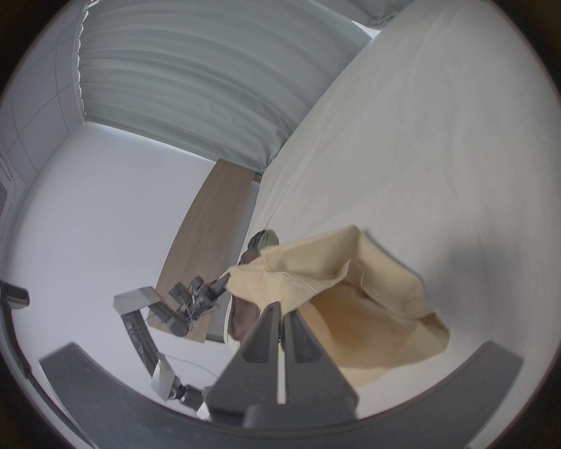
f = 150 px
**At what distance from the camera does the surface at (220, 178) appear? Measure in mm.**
Maybe 1269 millimeters.

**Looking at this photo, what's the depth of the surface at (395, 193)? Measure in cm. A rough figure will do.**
Depth: 20 centimeters.

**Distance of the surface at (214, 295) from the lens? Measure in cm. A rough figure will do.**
Around 39 centimeters.

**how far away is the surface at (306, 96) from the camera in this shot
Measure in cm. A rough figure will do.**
I'd estimate 84 centimeters.

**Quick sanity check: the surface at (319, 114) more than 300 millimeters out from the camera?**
Yes

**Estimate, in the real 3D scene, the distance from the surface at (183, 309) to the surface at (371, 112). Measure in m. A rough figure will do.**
My estimate is 0.78 meters.

